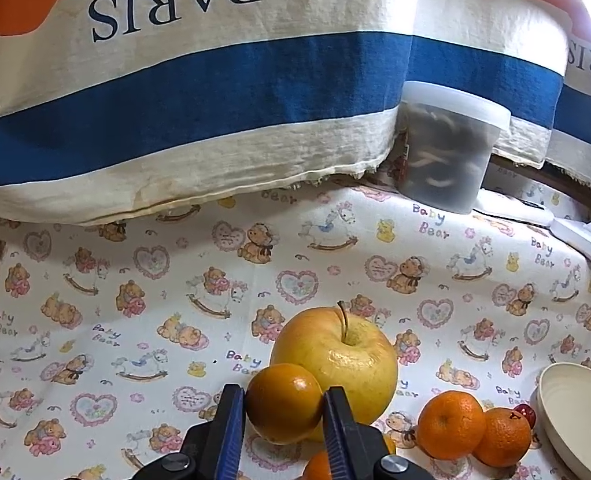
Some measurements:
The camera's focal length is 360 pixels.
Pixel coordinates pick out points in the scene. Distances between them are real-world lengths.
Point x=129, y=458 is how far from point x=155, y=412? Reply in plain English.
I get 4.4 centimetres.
How much is the distance from point x=250, y=329 to point x=574, y=312? Reply in plain English.
Around 35.7 centimetres.
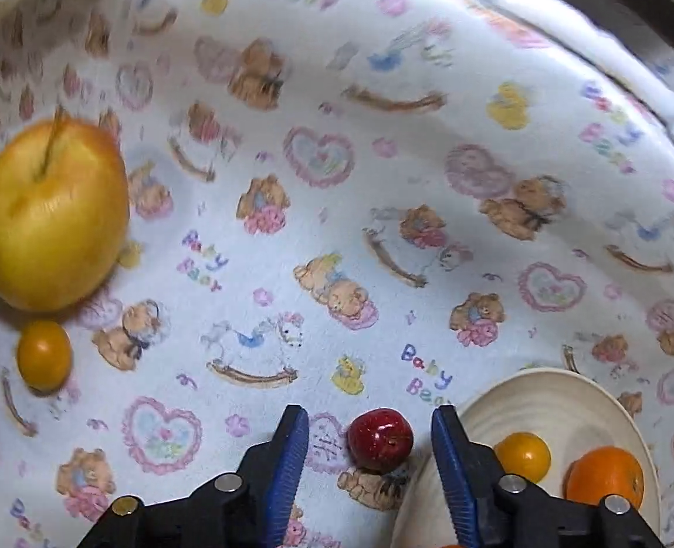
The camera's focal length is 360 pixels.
Point x=206, y=437 is how far from point x=451, y=278? Reply in plain English.
I get 14.1 centimetres.
How much is the distance from point x=514, y=300 to point x=377, y=58? Reply in plain English.
Around 13.5 centimetres.
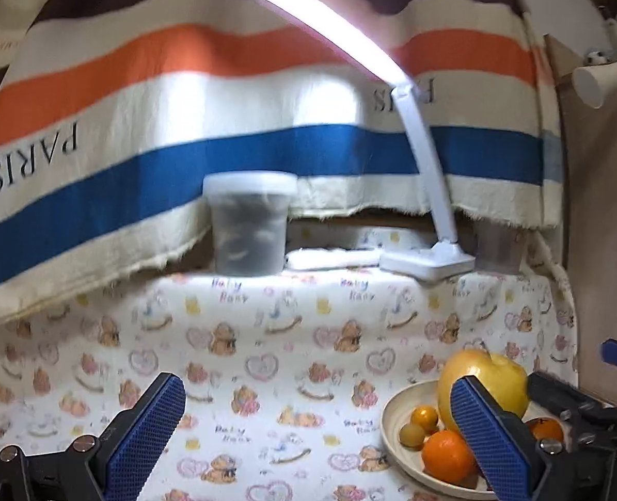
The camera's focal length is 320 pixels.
Point x=253, y=254 is how far from point x=429, y=117? Reply in plain English.
I get 27.5 centimetres.
How much is the distance from point x=71, y=234 to point x=426, y=374? Reply in plain English.
Around 41.9 centimetres.
